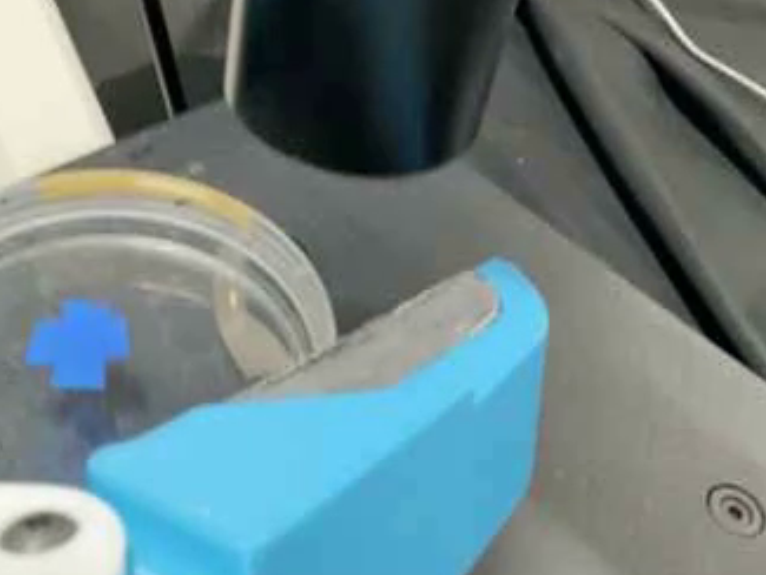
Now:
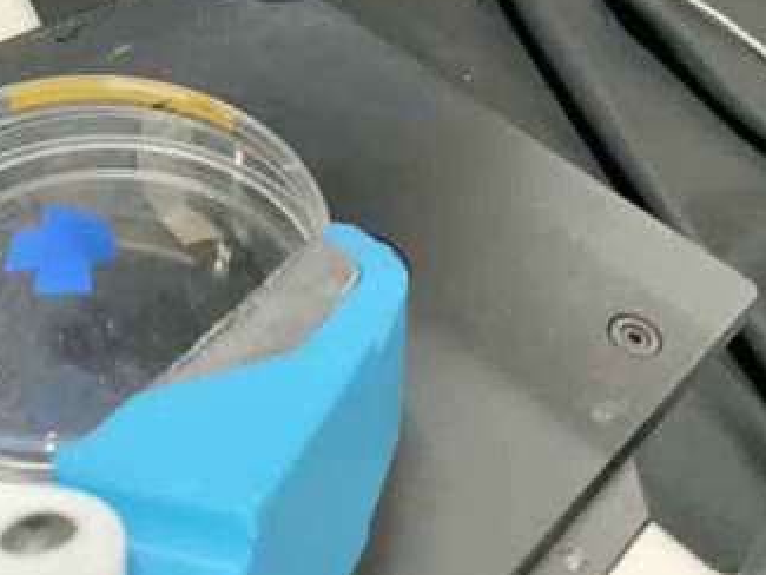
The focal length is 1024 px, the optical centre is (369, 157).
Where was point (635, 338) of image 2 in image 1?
[736, 513]
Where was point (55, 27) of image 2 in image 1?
[127, 142]
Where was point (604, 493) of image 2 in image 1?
out of view
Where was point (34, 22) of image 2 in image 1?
[107, 139]
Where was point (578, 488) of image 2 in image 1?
out of view
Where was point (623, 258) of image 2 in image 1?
[719, 417]
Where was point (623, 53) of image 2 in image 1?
[678, 138]
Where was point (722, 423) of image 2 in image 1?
out of view
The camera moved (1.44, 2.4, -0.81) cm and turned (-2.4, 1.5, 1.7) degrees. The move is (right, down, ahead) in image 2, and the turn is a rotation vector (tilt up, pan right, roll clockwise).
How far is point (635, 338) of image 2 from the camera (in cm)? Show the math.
Match in image 1: (736, 513)
Lens distortion: small
Corrected for the turn = (736, 513) rotated by (2.4, -1.5, -1.7) degrees = (711, 452)
Parallax in y = 452 - 338 = 114 px
Pixels from centre = 452 - 157 = 295 px
Depth = (focal length * move down - pixels from centre * move ahead) / parallax = (1024 * 2.4 - 295 * (-0.81)) / 114 = (2457.6 - (-238.95)) / 114 = 2696.55 / 114 = 23.7 cm
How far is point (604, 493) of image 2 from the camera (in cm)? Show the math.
Match in image 1: out of view, so can't triangulate
Depth: about 21.8 cm
